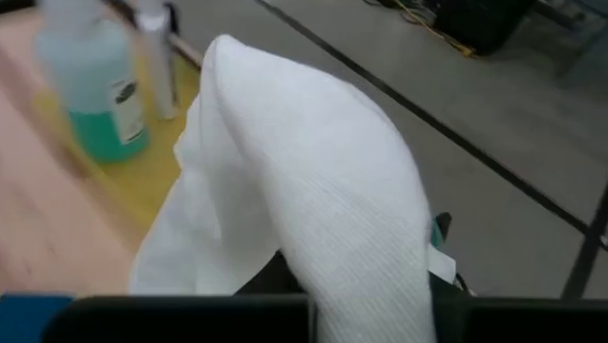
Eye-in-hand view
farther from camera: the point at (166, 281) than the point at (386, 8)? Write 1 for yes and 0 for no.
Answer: 0
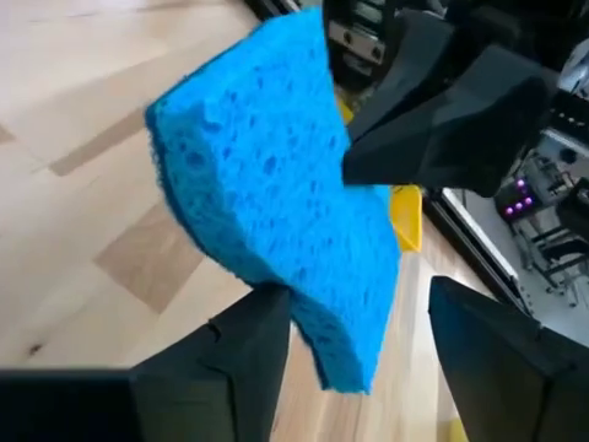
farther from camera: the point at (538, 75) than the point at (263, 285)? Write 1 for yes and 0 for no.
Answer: 1
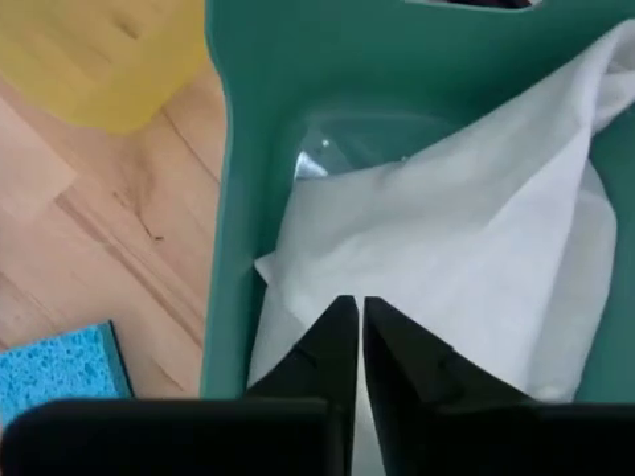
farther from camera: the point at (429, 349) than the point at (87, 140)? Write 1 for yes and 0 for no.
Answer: 0
